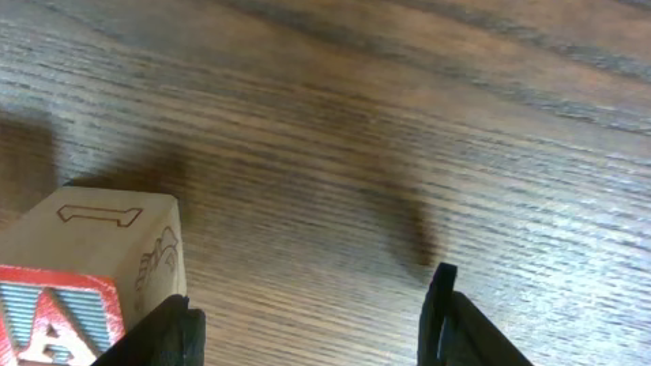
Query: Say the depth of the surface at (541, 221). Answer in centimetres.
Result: Its depth is about 9.8 cm.
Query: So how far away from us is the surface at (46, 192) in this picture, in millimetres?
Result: 103 mm from the camera.
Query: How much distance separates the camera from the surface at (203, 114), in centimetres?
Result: Approximately 9.1 cm.
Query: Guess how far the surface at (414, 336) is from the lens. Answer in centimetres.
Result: Close to 11.5 cm.
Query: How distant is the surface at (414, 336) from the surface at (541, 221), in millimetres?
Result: That's roughly 42 mm.
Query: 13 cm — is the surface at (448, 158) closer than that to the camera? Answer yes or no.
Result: yes
